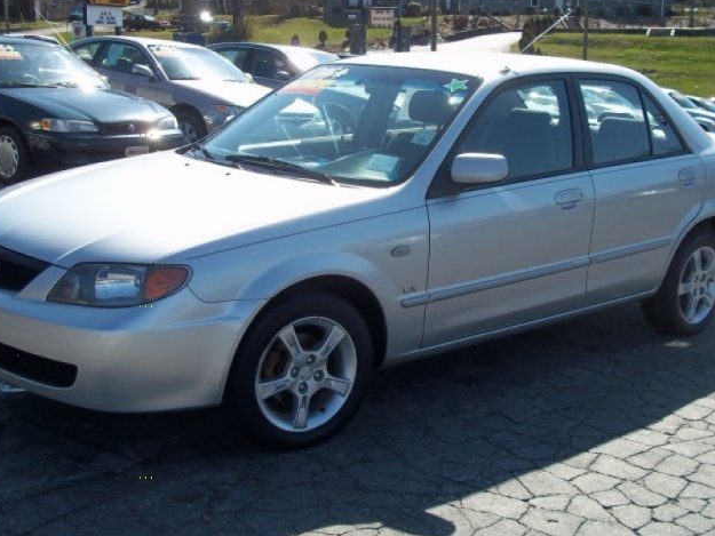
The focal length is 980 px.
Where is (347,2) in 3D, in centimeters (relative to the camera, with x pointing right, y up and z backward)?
(-68, 1746, -6417)

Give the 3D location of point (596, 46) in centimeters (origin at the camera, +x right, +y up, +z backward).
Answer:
(1469, 1364, -5982)

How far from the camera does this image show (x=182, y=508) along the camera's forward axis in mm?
3559

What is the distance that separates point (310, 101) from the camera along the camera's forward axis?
5.16 m

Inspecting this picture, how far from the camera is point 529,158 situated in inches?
195

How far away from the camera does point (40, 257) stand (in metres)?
3.81

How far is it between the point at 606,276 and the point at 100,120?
6.21 m

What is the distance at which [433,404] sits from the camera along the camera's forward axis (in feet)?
15.6

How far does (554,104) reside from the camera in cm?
516

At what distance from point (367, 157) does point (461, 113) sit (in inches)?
19.6

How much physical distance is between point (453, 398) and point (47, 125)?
6.38 meters

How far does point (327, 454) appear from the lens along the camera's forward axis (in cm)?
408

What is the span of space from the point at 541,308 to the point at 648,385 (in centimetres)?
75

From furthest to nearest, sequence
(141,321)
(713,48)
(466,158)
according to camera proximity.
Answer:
(713,48) > (466,158) > (141,321)

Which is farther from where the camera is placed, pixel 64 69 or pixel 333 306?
pixel 64 69

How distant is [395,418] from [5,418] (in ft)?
5.65

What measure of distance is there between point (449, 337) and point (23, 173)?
6628 millimetres

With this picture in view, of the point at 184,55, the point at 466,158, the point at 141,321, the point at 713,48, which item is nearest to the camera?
the point at 141,321

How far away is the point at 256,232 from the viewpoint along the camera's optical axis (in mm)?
3866

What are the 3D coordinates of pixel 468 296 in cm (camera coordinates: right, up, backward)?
(52, -13, -458)

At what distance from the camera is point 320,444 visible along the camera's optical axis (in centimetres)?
414

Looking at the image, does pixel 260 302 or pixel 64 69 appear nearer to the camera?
pixel 260 302

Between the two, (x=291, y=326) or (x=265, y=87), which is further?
(x=265, y=87)
